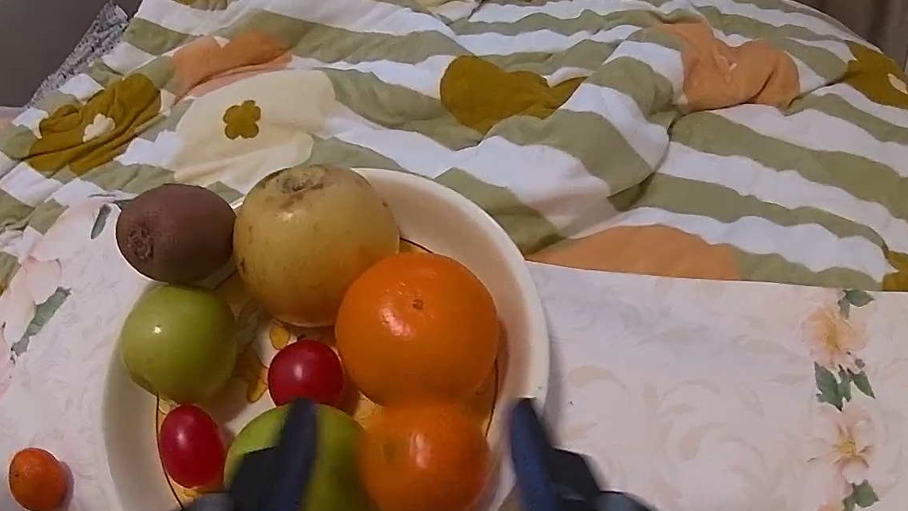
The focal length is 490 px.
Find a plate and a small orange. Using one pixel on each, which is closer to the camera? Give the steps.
Plate: at (527, 303), depth ≈ 17.2 cm
Small orange: at (425, 462), depth ≈ 13.5 cm
Compare the depths: 13.5 < 17.2
Answer: small orange
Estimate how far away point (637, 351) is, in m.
0.188
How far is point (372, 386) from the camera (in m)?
0.166
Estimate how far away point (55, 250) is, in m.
0.333
